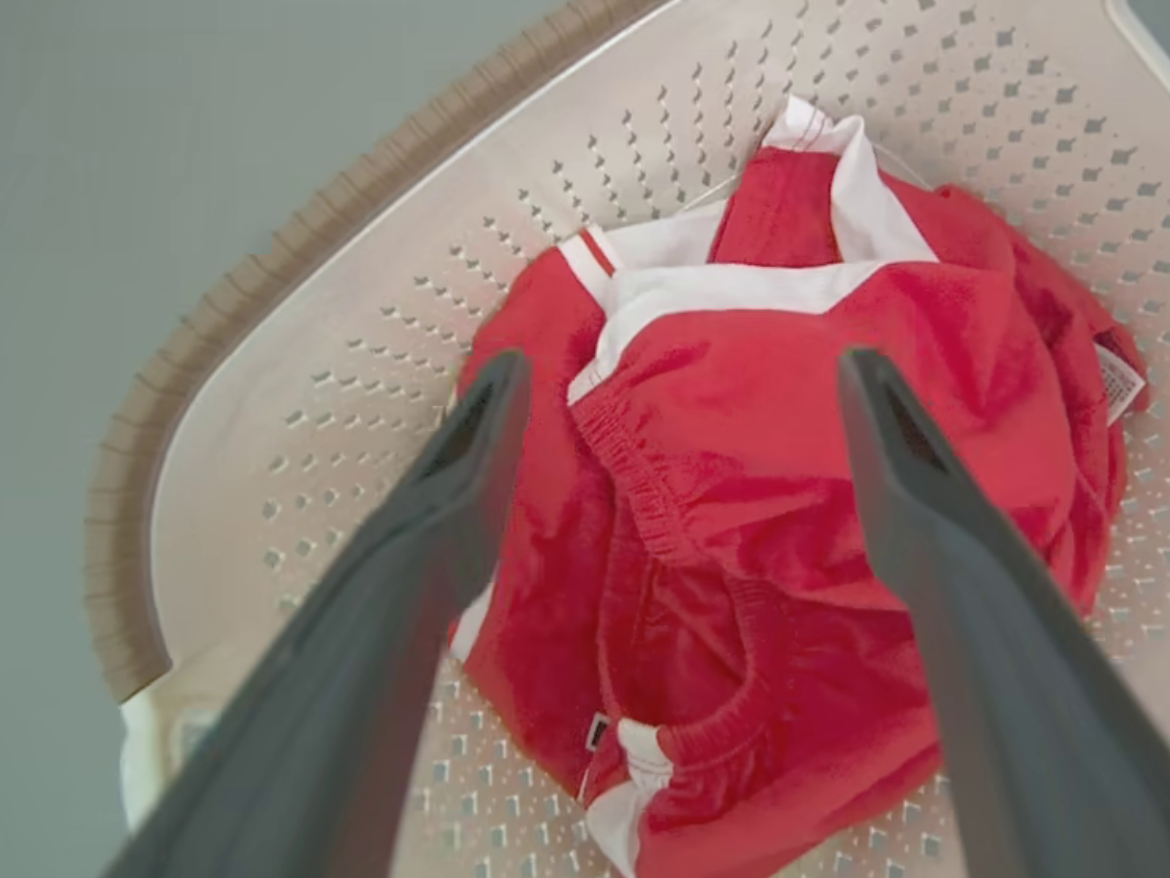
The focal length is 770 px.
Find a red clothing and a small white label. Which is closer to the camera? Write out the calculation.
Red clothing: at (693, 619), depth: about 20.2 cm
Small white label: at (1121, 378), depth: about 24.4 cm
Compare the depths: 20.2 < 24.4
Answer: red clothing
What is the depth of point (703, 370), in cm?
19.6
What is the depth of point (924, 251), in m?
0.228
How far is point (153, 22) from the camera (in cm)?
30.0
